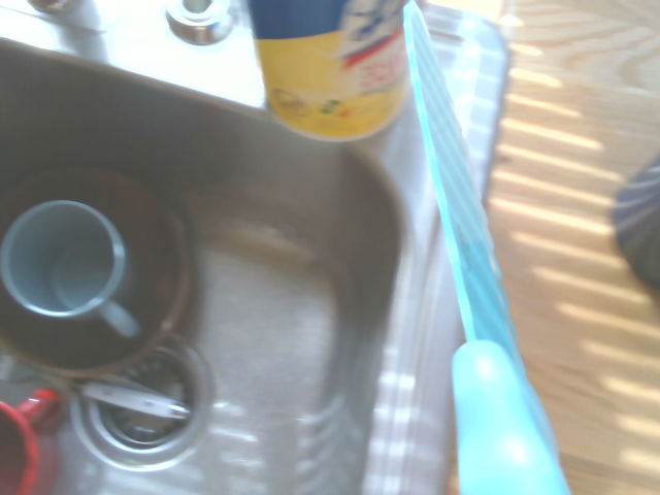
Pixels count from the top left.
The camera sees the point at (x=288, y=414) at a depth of 36.1 centimeters.
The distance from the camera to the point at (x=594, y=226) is 38.7 centimeters.
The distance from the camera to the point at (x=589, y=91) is 41.2 centimeters.
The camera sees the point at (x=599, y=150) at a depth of 40.1 centimeters.
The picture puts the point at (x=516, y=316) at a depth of 37.0 centimeters.
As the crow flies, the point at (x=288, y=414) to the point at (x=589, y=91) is 28.1 centimeters.
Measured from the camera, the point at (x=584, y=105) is 40.9 centimeters away.
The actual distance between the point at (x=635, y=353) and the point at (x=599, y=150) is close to 12.8 centimeters.
